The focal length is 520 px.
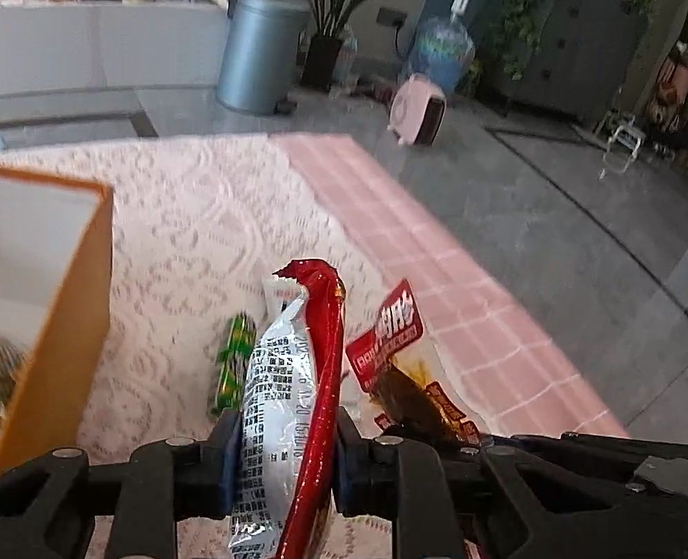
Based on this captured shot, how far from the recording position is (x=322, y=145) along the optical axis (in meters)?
0.652

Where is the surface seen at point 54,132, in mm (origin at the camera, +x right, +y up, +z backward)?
(-785, 417, -1221)

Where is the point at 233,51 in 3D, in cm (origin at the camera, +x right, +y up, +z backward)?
(-34.2, 74.2, -153.0)

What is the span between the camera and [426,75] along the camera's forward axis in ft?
7.461

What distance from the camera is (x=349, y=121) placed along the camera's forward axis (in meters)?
1.821

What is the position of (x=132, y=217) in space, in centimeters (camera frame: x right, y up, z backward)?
(-18.7, 5.7, -43.2)

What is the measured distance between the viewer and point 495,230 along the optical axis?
1.533 meters

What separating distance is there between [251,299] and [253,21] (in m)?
1.339

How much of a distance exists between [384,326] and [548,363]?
29.8cm

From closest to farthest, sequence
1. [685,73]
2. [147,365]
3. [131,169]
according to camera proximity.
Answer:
[147,365] < [131,169] < [685,73]

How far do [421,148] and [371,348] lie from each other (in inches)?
67.44

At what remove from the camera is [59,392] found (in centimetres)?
21.3

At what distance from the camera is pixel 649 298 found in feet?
5.250

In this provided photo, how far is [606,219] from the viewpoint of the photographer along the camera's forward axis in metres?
2.001

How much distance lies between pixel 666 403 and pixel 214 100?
5.499ft

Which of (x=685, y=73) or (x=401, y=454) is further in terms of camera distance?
(x=685, y=73)

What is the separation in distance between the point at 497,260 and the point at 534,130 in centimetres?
157.6

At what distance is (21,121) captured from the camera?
1.220 metres

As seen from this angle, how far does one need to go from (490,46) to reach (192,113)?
5.759 feet

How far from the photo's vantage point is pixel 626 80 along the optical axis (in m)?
3.423

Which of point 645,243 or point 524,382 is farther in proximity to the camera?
point 645,243

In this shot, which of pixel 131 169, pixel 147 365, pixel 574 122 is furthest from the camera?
pixel 574 122

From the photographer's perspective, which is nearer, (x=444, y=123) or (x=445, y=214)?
(x=445, y=214)
